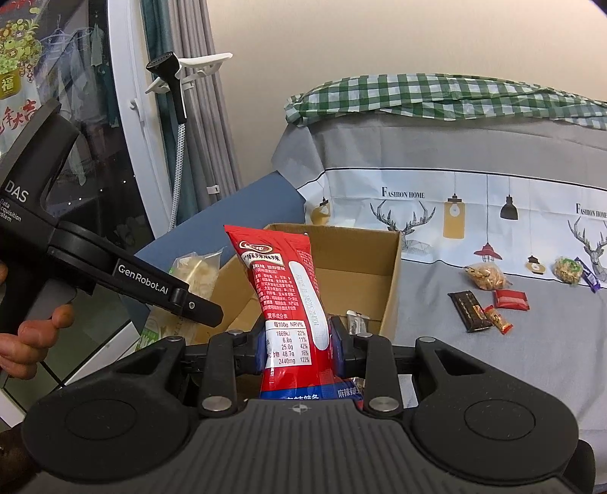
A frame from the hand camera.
Q: Let me know the depth of the small orange-red candy at (x=498, y=320). Measure in centimetres. A rough figure will do.
A: about 42cm
Q: Which is further off, pixel (x=391, y=228) or pixel (x=404, y=277)?
A: pixel (x=391, y=228)
